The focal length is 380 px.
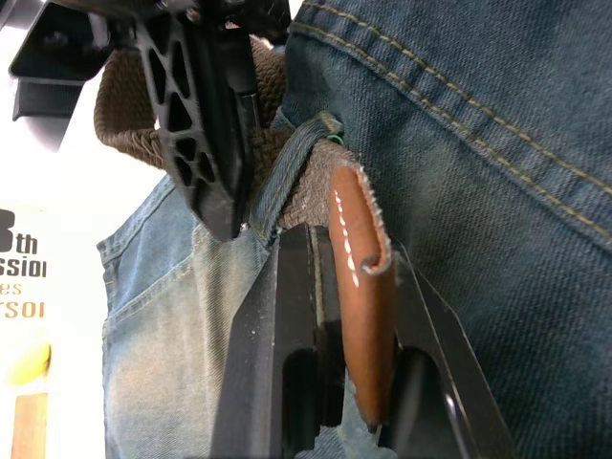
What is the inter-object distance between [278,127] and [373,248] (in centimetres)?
11.2

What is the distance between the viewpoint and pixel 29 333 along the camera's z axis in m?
0.519

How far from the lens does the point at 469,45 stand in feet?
0.370

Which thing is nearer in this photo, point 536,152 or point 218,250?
point 536,152

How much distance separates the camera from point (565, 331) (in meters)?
0.086

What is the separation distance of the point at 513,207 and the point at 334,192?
0.198 feet

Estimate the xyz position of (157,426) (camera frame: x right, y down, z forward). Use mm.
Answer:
(-87, 116, 218)

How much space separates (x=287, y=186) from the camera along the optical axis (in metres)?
0.134

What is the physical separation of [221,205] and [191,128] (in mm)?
29

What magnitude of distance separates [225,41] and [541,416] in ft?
0.472

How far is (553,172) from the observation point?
0.303 feet

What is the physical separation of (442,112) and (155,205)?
23.0 centimetres

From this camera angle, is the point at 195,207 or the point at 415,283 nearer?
the point at 415,283

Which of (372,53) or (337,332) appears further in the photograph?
(372,53)

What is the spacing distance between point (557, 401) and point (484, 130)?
0.071m

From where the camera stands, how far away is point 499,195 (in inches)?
4.02

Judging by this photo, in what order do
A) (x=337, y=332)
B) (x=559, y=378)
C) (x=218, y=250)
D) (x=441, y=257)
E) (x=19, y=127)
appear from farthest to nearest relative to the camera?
(x=19, y=127)
(x=218, y=250)
(x=441, y=257)
(x=559, y=378)
(x=337, y=332)

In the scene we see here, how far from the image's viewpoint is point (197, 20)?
0.115 m

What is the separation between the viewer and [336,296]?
6.7 cm

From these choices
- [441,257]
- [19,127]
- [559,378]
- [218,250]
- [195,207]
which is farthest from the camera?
[19,127]

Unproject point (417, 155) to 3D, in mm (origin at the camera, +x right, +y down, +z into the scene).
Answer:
(36, -23, 122)

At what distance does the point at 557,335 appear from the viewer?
0.087m

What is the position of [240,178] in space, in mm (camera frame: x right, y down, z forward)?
(-23, -17, 133)
